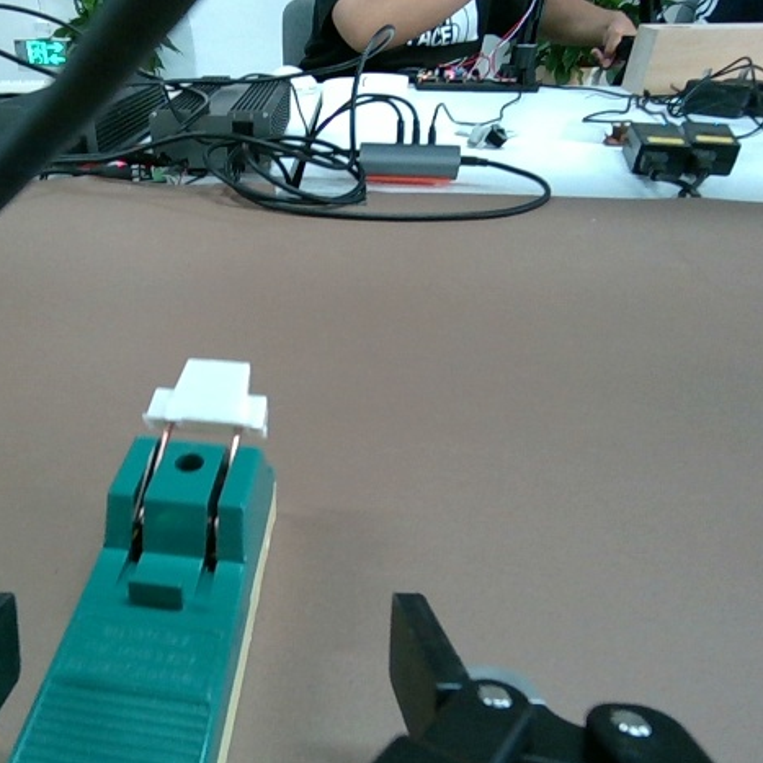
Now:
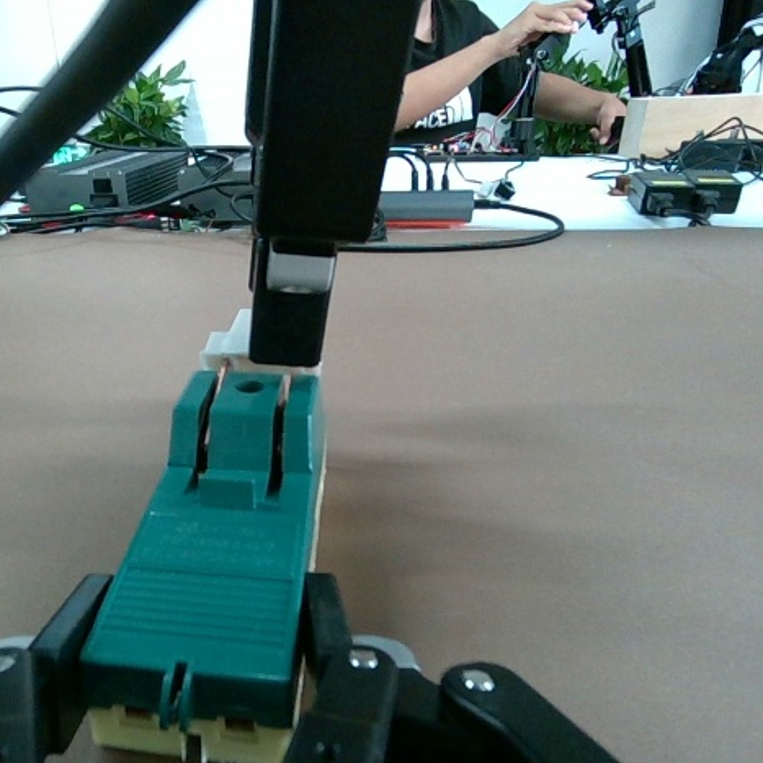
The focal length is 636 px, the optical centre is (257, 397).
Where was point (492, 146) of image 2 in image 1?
[490, 74]
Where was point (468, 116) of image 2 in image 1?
[472, 36]
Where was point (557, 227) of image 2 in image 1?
[544, 194]
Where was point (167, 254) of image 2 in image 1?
[136, 213]
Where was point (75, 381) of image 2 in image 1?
[31, 387]
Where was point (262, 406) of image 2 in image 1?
[198, 488]
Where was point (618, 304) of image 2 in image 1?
[593, 302]
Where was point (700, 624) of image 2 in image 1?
hidden
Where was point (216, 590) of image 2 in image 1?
[145, 714]
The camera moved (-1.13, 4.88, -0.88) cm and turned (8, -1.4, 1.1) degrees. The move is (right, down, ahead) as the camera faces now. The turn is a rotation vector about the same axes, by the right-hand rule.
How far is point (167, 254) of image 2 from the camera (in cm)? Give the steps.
Same point in image 1: (136, 213)
Lens distortion: small
Corrected for the turn = (136, 213) rotated by (-8, 1.4, -1.1) degrees = (153, 309)
Disparity in y = 309 - 254 = 55 px
Pixels from centre = 309 - 397 = -88 px
Depth = (focal length · move down - pixels from centre · move ahead) / disparity = (636 · 4.88 - (-88) · (-0.88)) / 55 = (3103.68 - 77.44) / 55 = 3026.24 / 55 = 55.0 cm
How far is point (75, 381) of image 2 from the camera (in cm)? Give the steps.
Same point in image 1: (31, 387)
Lens distortion: small
Corrected for the turn = (31, 387) rotated by (-8, 1.4, -1.1) degrees = (47, 480)
Disparity in y = 480 - 381 = 99 px
Pixels from centre = 480 - 397 = 83 px
Depth = (focal length · move down - pixels from centre · move ahead) / disparity = (636 · 4.88 - 83 · (-0.88)) / 99 = (3103.68 - (-73.04)) / 99 = 3176.72 / 99 = 32.1 cm
